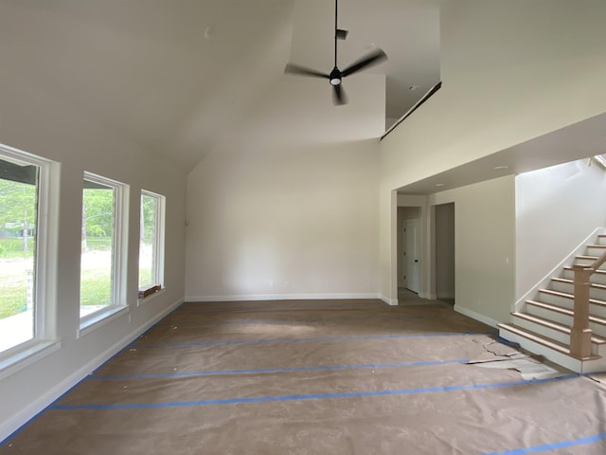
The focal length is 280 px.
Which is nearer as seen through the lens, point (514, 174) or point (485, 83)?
point (485, 83)

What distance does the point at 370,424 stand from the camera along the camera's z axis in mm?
2158

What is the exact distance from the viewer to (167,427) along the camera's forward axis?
83.7 inches

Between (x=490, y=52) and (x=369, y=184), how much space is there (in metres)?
3.56

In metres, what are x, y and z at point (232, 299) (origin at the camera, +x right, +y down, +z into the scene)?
(-1.57, 1.60, 6.18)

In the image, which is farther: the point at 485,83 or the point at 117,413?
the point at 485,83

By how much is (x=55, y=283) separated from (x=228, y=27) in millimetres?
3081

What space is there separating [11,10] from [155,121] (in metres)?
1.88

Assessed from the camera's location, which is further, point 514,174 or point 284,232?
point 284,232

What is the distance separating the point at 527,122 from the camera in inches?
103

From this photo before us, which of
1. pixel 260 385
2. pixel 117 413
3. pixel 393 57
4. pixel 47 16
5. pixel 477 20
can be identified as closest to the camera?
pixel 47 16

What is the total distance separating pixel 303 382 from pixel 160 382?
1.43 m

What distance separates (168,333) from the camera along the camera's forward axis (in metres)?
4.15

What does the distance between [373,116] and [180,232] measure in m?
4.85

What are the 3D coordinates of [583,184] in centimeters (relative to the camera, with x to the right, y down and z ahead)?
(444, -68, 438)

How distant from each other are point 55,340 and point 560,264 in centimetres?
644

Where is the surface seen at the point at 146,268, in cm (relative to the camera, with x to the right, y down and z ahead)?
(-262, 69, 462)

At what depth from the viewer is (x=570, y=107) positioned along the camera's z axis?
2238mm

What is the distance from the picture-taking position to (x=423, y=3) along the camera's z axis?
4.14 meters

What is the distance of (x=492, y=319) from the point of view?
4.54 meters

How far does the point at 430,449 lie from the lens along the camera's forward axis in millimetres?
1910

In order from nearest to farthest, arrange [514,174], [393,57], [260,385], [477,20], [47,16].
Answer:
1. [47,16]
2. [260,385]
3. [477,20]
4. [514,174]
5. [393,57]

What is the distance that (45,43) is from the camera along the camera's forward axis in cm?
194
